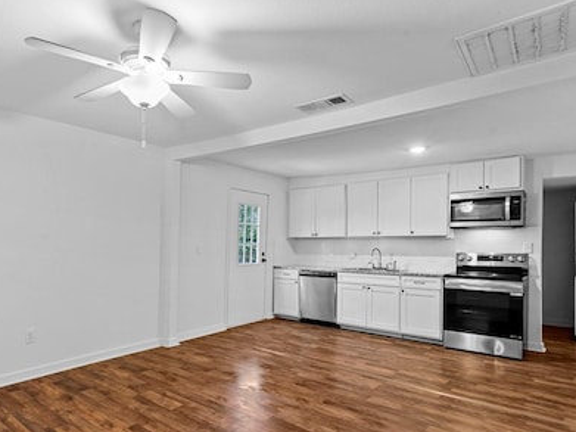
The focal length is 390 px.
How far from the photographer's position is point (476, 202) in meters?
5.54

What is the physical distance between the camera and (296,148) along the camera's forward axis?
482 cm

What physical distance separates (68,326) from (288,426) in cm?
246

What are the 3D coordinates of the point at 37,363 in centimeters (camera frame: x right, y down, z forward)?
(-240, 141, 329)

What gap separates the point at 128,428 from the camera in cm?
242

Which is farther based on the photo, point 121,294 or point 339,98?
point 121,294

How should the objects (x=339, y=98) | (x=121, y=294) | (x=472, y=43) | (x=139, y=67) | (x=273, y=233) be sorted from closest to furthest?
(x=139, y=67), (x=472, y=43), (x=339, y=98), (x=121, y=294), (x=273, y=233)

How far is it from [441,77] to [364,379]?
263 cm

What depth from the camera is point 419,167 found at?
604cm

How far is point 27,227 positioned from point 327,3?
314cm

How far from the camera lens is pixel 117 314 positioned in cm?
408

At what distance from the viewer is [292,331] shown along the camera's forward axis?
572 centimetres

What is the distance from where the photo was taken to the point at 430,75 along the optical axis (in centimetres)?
292

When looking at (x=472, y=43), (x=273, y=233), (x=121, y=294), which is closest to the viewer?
(x=472, y=43)

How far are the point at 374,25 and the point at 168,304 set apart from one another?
3672mm

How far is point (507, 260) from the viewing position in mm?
5509

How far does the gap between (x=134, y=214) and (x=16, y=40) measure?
2452 mm

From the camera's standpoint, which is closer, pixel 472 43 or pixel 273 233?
pixel 472 43

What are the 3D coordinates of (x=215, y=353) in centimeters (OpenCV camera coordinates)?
(-86, 160, 432)

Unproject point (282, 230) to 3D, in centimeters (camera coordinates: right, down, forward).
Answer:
(-16, 28, 698)

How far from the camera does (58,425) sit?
2.38 m

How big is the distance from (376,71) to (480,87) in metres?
0.71

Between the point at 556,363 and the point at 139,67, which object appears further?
the point at 556,363
